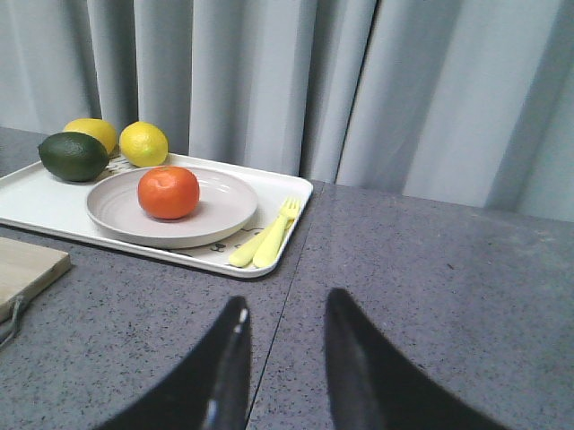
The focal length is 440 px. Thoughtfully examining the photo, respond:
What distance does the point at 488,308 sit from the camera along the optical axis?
42.9 cm

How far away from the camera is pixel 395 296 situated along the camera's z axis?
43.4cm

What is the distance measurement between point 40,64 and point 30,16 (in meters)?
0.070

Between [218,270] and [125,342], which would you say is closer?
[125,342]

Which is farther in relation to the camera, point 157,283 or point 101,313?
point 157,283

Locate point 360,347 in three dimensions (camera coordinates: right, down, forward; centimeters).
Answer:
(1.5, 3.0, 9.4)

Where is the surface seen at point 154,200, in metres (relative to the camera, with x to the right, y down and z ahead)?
(-0.151, -0.006, 0.493)

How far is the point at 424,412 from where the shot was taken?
0.211 feet

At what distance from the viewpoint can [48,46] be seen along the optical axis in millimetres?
691

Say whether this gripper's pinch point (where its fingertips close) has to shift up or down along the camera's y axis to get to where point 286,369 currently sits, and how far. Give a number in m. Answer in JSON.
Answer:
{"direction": "down", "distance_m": 0.094}

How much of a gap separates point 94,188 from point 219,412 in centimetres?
49.5

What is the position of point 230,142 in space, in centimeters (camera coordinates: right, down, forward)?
(-9.6, -10.1, 70.6)

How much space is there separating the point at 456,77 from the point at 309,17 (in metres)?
0.213

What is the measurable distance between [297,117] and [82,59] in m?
0.363

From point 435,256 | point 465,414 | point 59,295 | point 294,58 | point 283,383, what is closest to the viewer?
point 465,414

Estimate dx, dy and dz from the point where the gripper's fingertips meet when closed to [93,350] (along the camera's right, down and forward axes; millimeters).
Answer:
(-149, 78, 217)

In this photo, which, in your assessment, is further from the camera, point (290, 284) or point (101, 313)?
point (290, 284)

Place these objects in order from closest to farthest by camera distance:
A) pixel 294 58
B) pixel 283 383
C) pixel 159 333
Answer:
1. pixel 283 383
2. pixel 159 333
3. pixel 294 58

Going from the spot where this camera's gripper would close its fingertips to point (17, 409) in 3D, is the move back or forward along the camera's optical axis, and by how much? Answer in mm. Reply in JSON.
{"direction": "forward", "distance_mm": 166}

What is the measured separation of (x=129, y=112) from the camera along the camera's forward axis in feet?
2.451

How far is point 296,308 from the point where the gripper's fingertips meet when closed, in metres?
0.294

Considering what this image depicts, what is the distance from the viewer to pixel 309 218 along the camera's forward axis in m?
0.578

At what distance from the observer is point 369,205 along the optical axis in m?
0.631

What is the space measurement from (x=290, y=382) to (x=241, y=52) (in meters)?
0.474

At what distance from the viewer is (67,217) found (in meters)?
0.523

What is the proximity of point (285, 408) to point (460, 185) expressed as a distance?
18.13 inches

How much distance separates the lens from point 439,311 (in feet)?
1.374
